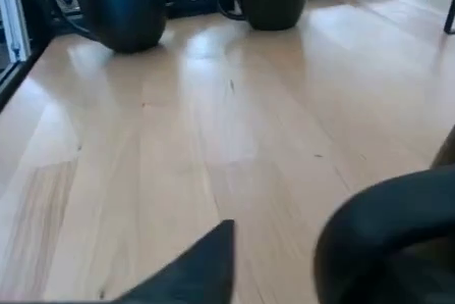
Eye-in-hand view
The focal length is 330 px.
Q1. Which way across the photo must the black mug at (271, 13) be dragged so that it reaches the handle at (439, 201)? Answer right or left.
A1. right

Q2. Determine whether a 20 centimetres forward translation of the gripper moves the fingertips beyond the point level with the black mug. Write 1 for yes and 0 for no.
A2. 0

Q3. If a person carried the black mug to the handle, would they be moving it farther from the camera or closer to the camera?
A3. closer

